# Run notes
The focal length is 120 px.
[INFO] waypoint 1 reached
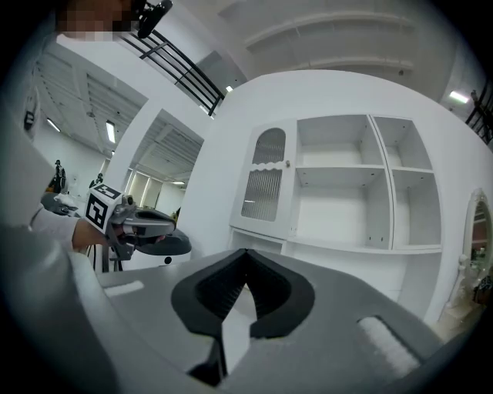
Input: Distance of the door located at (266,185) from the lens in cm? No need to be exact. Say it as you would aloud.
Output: fifty-four centimetres
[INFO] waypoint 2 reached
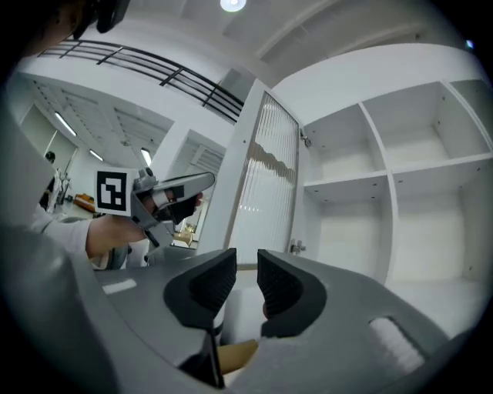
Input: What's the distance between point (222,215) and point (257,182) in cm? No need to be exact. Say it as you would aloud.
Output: eleven centimetres
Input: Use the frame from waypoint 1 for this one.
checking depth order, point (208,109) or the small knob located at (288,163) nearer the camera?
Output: the small knob located at (288,163)
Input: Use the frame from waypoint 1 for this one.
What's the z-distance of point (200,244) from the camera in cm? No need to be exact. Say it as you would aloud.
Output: one hundred centimetres
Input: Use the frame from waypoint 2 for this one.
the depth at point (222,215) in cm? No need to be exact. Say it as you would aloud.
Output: twenty centimetres
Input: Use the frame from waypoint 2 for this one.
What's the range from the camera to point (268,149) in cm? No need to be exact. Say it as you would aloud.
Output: thirty centimetres
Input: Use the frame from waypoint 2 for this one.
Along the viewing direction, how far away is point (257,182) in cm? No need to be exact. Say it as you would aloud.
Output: twenty-six centimetres
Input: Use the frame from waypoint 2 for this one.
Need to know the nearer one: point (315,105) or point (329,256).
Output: point (329,256)
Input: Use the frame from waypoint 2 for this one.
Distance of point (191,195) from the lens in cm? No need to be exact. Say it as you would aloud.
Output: eighteen centimetres
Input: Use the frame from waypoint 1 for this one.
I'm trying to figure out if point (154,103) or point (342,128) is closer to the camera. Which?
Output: point (342,128)
